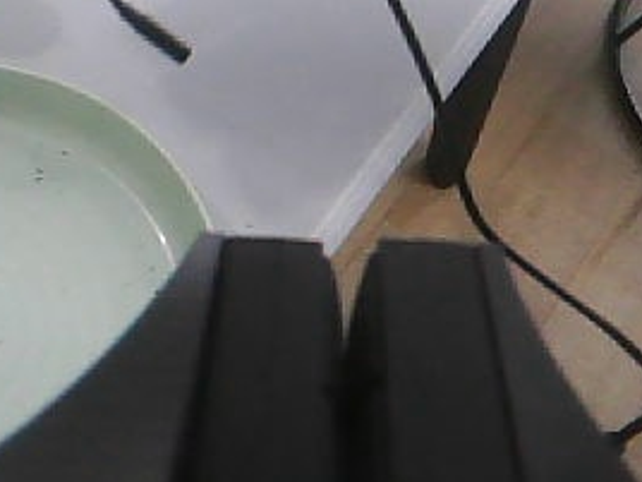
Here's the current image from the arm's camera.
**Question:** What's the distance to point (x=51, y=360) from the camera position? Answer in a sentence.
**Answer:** I'd estimate 38.5 centimeters.

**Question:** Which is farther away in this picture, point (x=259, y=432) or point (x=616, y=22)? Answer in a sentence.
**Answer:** It's point (x=616, y=22).

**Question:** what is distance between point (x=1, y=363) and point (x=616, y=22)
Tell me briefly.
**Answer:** Just about 130.8 centimeters.

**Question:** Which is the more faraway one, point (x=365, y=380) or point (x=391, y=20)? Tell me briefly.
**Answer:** Probably point (x=391, y=20).

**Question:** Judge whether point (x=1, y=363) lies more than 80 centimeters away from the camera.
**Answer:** No.

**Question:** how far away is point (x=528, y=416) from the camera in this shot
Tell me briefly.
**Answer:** Close to 8.6 centimeters.

